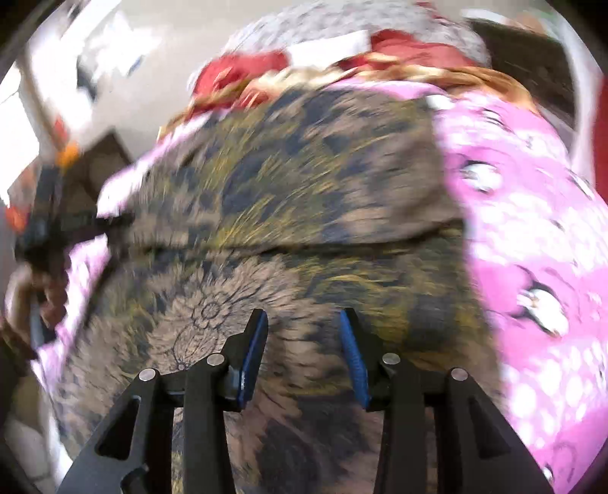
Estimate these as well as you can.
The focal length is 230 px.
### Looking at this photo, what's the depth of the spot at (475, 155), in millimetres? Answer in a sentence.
Looking through the camera, the spot at (475, 155) is about 169mm away.

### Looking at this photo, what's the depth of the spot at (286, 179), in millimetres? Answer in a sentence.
Looking through the camera, the spot at (286, 179) is about 200mm away.

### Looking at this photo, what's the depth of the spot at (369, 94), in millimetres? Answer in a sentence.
Looking through the camera, the spot at (369, 94) is about 223mm away.

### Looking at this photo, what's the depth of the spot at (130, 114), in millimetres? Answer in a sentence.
Looking through the camera, the spot at (130, 114) is about 1067mm away.

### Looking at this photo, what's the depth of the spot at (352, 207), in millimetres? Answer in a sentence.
Looking through the camera, the spot at (352, 207) is about 162mm away.

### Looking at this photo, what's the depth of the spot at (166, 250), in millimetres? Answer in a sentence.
Looking through the camera, the spot at (166, 250) is about 215mm away.

